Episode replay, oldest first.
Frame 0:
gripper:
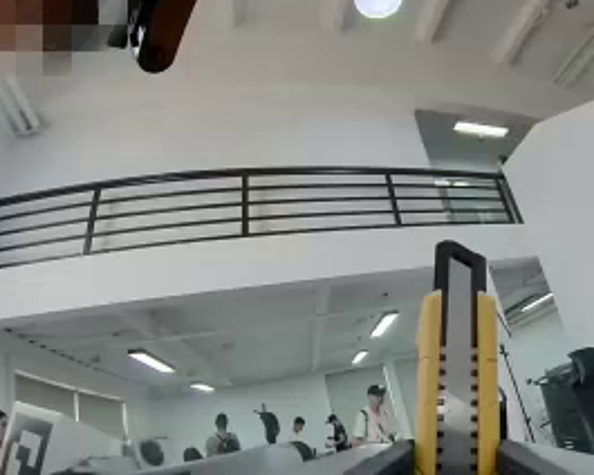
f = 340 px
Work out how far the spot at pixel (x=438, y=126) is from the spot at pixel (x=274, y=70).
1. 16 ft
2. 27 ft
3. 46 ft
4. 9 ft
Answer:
4.
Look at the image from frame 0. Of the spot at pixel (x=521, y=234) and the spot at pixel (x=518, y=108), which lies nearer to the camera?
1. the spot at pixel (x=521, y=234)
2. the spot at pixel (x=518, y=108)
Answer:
1.
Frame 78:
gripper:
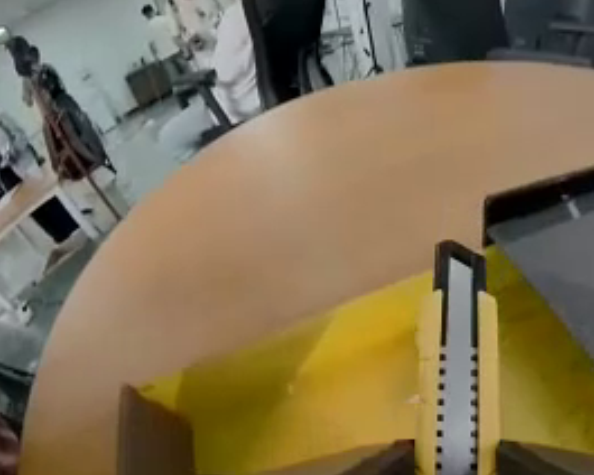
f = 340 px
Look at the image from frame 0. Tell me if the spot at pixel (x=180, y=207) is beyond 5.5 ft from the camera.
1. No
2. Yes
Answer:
2.
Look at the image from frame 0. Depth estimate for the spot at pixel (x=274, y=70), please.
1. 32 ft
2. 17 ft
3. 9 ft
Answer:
2.
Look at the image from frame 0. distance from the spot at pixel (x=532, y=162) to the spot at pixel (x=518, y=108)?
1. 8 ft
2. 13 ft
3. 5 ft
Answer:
1.
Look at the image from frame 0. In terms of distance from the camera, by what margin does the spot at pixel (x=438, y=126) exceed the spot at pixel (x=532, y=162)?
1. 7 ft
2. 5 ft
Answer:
1.
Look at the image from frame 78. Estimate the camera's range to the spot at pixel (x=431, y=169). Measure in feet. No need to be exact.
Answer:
1 ft.
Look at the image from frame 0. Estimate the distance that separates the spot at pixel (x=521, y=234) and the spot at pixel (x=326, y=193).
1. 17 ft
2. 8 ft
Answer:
2.
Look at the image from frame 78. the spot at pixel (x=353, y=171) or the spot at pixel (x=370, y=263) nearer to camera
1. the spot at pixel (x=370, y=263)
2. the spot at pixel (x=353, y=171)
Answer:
1.
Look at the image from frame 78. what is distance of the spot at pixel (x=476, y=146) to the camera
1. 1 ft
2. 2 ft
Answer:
1.
